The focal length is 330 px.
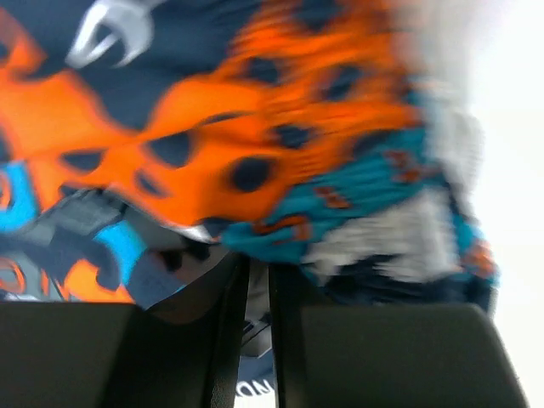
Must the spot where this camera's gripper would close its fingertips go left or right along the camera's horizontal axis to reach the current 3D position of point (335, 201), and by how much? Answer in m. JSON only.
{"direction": "right", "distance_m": 0.026}

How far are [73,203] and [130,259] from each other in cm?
3.2

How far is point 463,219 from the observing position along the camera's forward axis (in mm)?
114

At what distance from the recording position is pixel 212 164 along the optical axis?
0.344 feet

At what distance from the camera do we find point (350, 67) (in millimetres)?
96

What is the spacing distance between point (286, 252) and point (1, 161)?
11.4 cm

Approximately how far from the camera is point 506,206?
0.380 ft

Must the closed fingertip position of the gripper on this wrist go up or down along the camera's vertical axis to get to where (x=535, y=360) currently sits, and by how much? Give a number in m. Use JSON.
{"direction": "down", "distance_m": 0.062}

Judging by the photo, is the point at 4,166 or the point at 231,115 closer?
the point at 231,115

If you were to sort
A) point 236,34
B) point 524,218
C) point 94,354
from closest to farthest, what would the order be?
point 94,354 < point 236,34 < point 524,218

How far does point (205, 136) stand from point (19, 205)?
0.086m

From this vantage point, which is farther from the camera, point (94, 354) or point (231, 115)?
point (231, 115)

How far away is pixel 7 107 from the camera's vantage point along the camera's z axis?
0.117m

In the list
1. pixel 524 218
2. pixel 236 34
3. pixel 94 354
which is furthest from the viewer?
pixel 524 218

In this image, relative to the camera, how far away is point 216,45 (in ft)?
0.321

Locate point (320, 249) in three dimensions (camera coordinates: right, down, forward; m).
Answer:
(0.016, 0.013, 0.110)

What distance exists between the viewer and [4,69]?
0.114 meters

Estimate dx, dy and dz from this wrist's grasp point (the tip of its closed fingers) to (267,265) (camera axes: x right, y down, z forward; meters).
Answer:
(0.005, 0.004, -0.030)

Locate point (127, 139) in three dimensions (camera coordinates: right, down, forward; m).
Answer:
(-0.049, -0.023, 0.112)

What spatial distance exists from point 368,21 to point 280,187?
5.3cm

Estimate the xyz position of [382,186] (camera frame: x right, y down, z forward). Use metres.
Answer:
(0.035, -0.007, 0.104)

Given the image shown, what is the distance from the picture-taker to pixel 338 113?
0.324ft

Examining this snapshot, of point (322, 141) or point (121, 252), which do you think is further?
point (121, 252)

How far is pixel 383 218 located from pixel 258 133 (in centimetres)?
4.8

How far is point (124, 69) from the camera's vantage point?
107 mm

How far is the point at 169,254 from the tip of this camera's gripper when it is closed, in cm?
4.2
